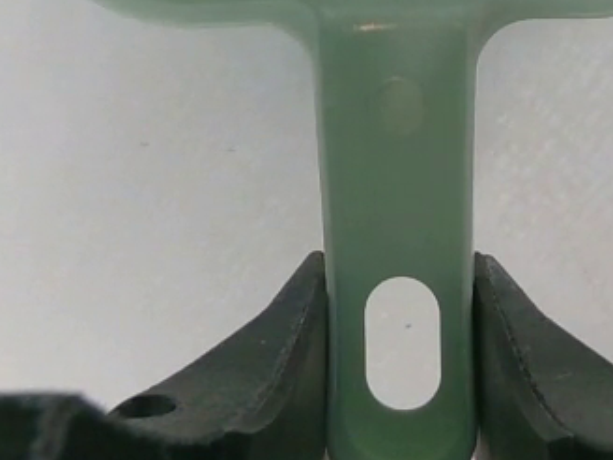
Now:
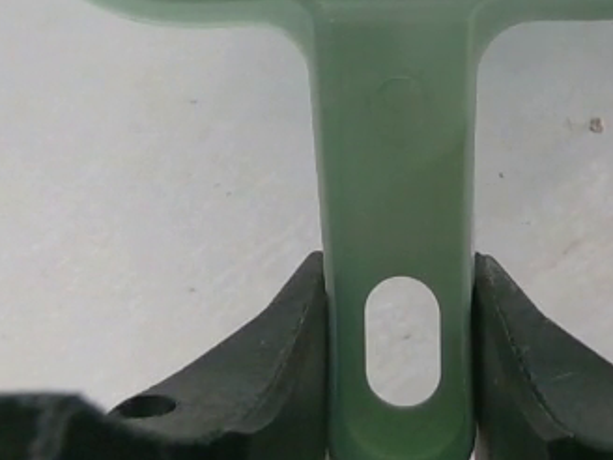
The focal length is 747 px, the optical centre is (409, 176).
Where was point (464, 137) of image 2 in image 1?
moved
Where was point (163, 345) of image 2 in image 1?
[126, 212]
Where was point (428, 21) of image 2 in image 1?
moved
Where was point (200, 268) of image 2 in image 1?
[148, 111]
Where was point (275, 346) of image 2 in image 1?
on the gripper
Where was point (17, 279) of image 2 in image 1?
out of view
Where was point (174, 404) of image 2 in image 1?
on the gripper
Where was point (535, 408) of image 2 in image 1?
on the gripper
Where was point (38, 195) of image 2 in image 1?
out of view
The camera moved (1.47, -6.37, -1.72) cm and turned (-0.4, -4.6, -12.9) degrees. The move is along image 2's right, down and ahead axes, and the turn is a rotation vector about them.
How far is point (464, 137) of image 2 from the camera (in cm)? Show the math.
Match in image 1: it moved, so can't triangulate
Depth ≈ 12.1 cm
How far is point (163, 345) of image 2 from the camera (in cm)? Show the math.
Match in image 1: (126, 212)
Lens distortion: small
With the camera's turn undone = (126, 212) rotated by (0.4, 4.6, 12.9) degrees = (192, 150)
Parallax in y = 150 - 345 = -195 px
Pixels from centre = 150 - 176 = -26 px
Depth = (focal length × move down - pixels from centre × move ahead) / parallax = (747 × (-6.37) - (-26) × (-1.72)) / (-195) = (-4758.39 - 44.72) / (-195) = -4803.11 / (-195) = 24.6 cm
